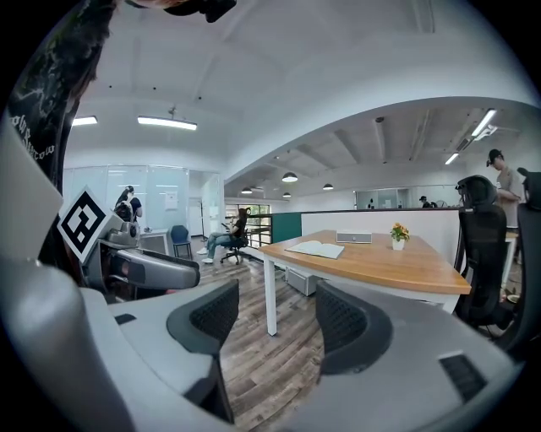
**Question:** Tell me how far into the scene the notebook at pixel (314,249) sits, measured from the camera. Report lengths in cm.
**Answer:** 72.4 cm

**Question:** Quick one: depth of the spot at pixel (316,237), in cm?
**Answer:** 107.8 cm

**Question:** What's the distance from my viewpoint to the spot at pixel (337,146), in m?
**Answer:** 4.153 m

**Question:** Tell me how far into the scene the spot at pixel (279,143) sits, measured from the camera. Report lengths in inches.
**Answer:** 83.1 in

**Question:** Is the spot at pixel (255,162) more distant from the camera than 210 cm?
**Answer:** yes

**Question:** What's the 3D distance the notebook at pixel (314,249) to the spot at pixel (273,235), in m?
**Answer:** 1.581 m

